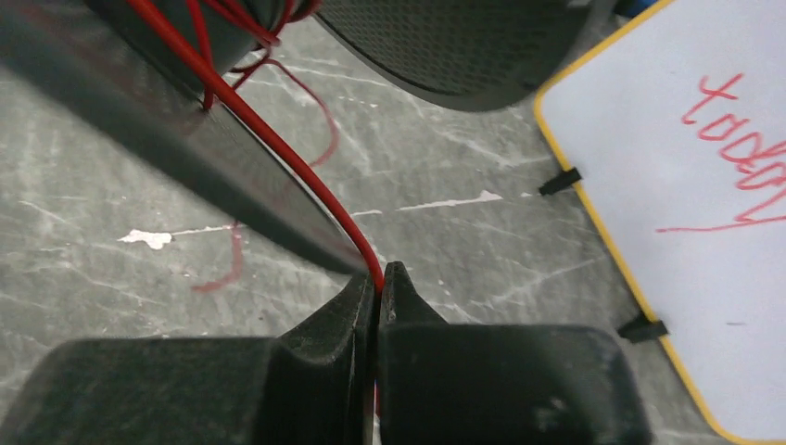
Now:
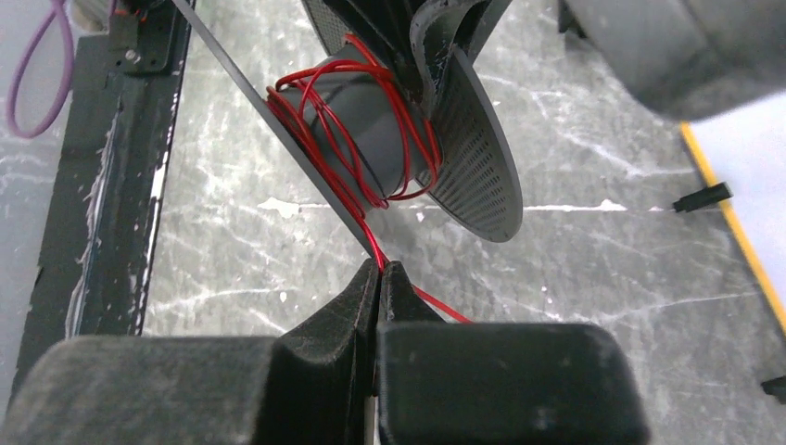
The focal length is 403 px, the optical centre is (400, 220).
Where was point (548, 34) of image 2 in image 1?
hidden
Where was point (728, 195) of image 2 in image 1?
[579, 177]
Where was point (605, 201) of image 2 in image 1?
[483, 192]
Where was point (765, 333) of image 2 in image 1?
[615, 288]
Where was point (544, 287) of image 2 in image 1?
[441, 281]
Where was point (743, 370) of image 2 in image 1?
[604, 322]
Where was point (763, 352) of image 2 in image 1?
[616, 304]
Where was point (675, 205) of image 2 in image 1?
[540, 189]
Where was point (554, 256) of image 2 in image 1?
[446, 249]
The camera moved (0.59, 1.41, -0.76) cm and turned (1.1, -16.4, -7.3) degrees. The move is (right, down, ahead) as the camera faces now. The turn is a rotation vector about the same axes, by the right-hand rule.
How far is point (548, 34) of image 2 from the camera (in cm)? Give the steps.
Same point in image 1: hidden, so can't triangulate
Estimated depth ≈ 38.3 cm
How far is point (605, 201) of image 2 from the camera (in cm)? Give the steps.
Same point in image 1: (483, 192)
Lens distortion: small
Without the rotation = (483, 192) rotated by (-1.1, 16.4, 7.3) degrees = (617, 217)
Parallax in y = 217 - 201 = 16 px
Pixels from centre = 217 - 220 = -3 px
Depth = (focal length * move down - pixels from centre * move ahead) / parallax = (403 * 1.41 - (-3) * (-0.76)) / 16 = (568.23 - 2.28) / 16 = 565.95 / 16 = 35.4 cm
